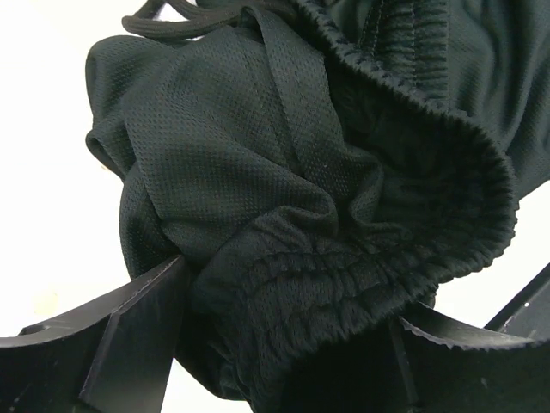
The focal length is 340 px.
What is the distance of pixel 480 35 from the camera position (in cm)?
16.7

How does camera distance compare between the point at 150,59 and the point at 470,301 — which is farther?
the point at 470,301

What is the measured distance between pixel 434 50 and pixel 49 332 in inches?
6.17

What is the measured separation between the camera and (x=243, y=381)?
10.1 cm

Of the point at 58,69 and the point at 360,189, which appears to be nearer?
the point at 360,189

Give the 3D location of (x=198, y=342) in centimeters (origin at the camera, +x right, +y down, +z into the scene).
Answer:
(-3.4, 5.5, 13.7)

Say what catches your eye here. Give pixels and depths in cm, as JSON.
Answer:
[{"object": "shorts", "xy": [291, 214], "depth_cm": 11.6}, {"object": "gathered elastic waistband", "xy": [413, 214], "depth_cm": 12.0}]

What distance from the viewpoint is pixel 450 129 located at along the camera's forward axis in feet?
0.314

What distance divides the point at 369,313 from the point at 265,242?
4.2cm

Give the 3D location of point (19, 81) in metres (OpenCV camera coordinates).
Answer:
(-0.128, -0.062, 0.162)

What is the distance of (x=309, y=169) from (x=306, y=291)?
4.3cm

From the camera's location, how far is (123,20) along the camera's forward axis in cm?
15.7

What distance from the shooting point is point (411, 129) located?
0.393ft

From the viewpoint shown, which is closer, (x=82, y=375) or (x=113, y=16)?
(x=82, y=375)

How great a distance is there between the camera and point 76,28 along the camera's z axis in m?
0.167

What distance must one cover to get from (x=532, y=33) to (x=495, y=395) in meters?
0.184

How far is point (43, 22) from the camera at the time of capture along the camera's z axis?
16.4 centimetres

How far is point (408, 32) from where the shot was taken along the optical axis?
0.140 m
